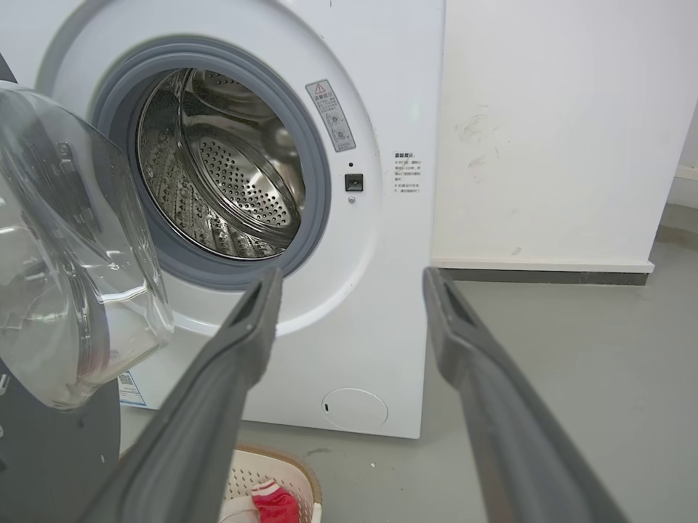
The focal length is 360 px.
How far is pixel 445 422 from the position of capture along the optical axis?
703 mm

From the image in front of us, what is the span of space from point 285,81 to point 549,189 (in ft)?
2.75

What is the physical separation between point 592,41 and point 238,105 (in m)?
0.83

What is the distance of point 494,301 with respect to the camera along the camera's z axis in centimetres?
104.0

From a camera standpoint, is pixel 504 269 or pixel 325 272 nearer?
pixel 325 272

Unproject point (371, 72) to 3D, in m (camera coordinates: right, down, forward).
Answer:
(0.023, -0.198, 0.371)

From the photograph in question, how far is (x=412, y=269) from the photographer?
471mm

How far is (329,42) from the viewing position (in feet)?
1.20

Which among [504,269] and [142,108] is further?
[504,269]

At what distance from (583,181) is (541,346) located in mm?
458

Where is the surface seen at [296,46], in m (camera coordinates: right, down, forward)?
(-0.058, -0.234, 0.384)

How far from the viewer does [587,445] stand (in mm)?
627

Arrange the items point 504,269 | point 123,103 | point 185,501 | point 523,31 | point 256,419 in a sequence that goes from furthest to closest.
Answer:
point 504,269, point 523,31, point 256,419, point 123,103, point 185,501

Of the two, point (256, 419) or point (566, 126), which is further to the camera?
point (566, 126)

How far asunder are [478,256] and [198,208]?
2.591 feet

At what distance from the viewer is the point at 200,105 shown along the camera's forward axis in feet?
2.63

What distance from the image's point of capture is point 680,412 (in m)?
0.68

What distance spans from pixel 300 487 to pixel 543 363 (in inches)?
24.40

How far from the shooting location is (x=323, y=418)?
2.115ft

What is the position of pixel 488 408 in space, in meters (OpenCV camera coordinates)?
(0.027, 0.029, 0.070)

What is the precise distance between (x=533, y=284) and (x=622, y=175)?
37.9cm

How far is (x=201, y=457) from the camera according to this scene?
6.3 centimetres

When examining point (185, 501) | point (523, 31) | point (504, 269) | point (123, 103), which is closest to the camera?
point (185, 501)
